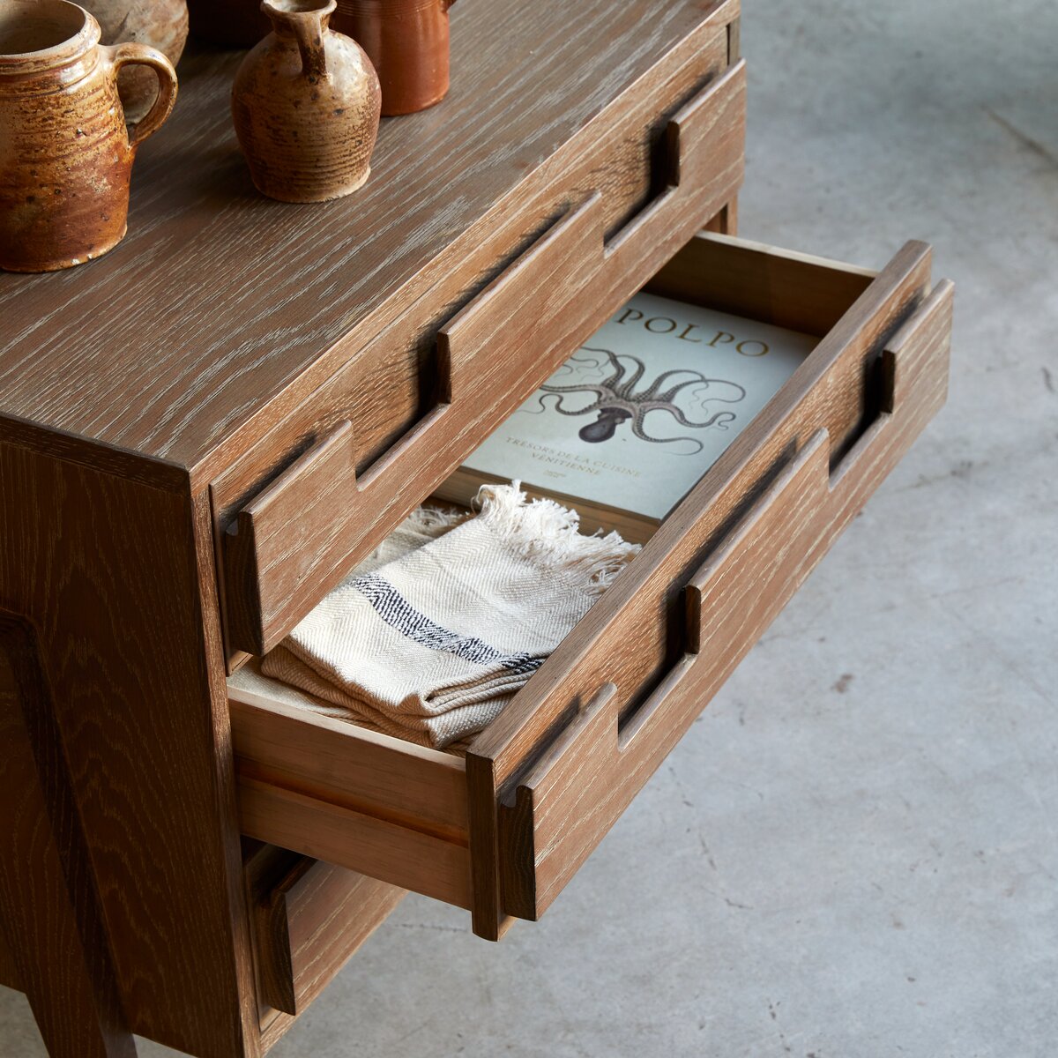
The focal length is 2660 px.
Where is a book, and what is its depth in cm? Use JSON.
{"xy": [637, 413], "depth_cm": 174.9}
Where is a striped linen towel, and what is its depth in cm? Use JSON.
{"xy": [451, 619], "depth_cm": 151.3}
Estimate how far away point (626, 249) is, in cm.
161.8
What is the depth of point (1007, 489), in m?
2.12
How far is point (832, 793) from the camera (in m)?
1.83
